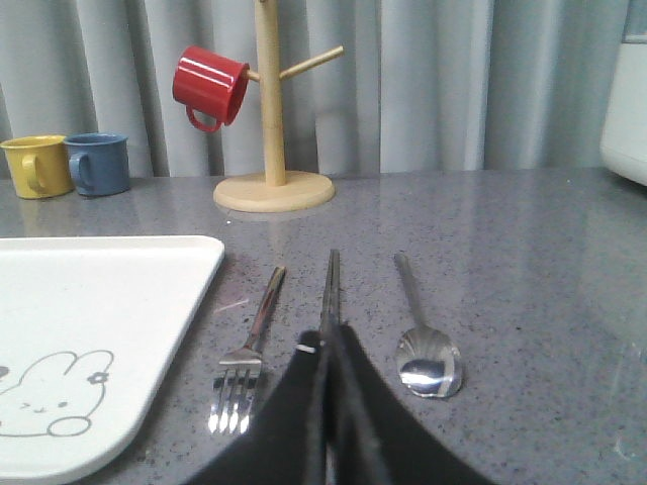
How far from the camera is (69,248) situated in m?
0.455

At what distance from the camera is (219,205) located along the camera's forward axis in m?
0.584

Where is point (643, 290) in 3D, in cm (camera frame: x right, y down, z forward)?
(23.4, 4.3, 36.3)

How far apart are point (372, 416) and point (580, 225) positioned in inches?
18.98

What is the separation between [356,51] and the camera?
0.658m

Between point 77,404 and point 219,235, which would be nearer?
point 77,404

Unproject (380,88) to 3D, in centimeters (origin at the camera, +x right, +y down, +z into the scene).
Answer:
(8.0, -19.0, 66.6)

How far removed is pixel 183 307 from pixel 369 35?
0.455 metres

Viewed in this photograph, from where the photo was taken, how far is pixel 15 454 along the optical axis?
23.2 cm

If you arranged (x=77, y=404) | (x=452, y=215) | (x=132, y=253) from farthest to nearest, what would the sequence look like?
(x=452, y=215) > (x=132, y=253) > (x=77, y=404)

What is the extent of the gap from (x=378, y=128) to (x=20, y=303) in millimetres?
481

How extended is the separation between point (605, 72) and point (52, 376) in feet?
2.322

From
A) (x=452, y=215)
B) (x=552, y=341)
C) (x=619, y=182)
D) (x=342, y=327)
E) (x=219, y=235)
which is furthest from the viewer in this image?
(x=619, y=182)

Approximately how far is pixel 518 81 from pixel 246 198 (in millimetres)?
400

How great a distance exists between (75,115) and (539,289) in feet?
2.110

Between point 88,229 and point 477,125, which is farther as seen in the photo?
point 477,125

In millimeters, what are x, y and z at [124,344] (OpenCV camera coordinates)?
(-123, 71, 314)

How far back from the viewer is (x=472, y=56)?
0.644 metres

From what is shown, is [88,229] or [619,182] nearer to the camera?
[88,229]

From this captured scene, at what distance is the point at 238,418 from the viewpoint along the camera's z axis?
0.251 metres

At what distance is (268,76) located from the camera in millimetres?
558

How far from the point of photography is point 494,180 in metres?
0.654

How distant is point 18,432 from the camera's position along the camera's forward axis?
0.803 feet
